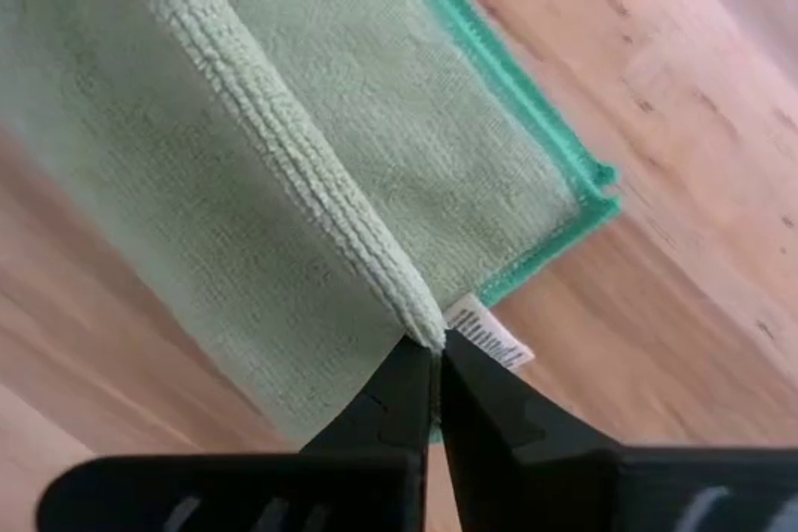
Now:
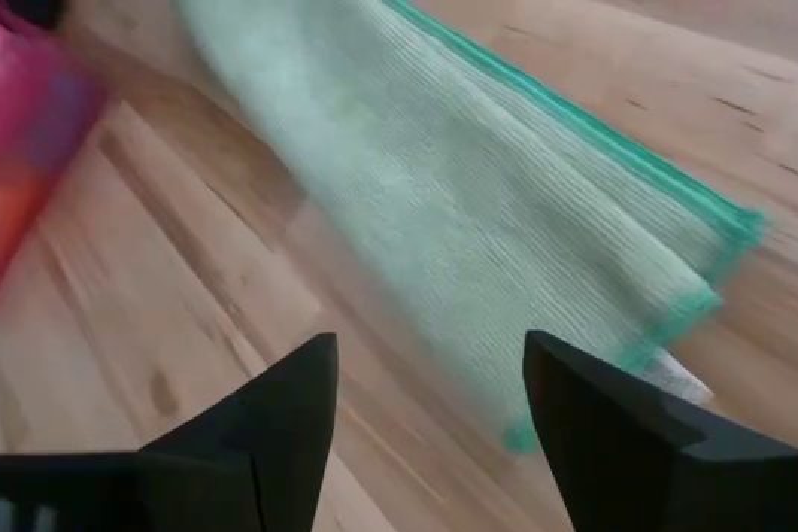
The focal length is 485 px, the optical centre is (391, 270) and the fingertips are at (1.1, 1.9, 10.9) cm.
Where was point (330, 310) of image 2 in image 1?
[7, 210]
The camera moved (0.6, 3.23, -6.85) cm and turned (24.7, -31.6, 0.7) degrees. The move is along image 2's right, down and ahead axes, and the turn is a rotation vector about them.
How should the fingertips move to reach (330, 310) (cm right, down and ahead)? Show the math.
In image 1: (7, 210)
Lens distortion: small
Corrected for the turn = (7, 210) rotated by (-24.7, 31.6, -0.7) degrees = (330, 422)
Parallax in y = 422 − 310 = 112 px
Pixels from centre = 422 − 270 = 152 px
Depth = (focal length × move down − pixels from centre × move ahead) ÷ parallax = (485 × 3.23 − 152 × (-6.85)) ÷ 112 = (1566.55 − (-1041.2)) ÷ 112 = 2607.75 ÷ 112 = 23.3 cm
Right of the camera = (x − centre x) × depth ÷ focal length = (330 − 391) × 23.3 ÷ 485 = -2.9 cm
Down from the camera = (y − centre y) × depth ÷ focal length = (310 − 270) × 23.3 ÷ 485 = 1.9 cm
From the fingertips = (right, down, depth) − fingertips = (-2.9, 1.9, 23.3) − (1.1, 1.9, 10.9) = (-4.0, 0.0, 12.4) cm
Would the fingertips close on that exact spot? no
